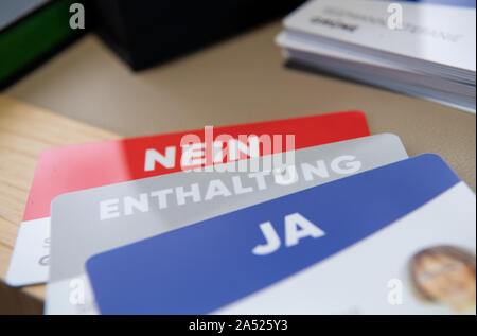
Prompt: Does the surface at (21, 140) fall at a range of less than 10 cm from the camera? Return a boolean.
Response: false

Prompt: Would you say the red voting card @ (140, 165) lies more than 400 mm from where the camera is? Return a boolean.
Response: false

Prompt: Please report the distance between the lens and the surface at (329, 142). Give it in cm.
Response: 17.1 cm, roughly.

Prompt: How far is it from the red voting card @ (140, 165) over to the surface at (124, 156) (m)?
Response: About 0.006 m apart.

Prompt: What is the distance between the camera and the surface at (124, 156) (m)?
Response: Around 0.170 m.

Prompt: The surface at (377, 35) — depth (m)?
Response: Close to 0.186 m.

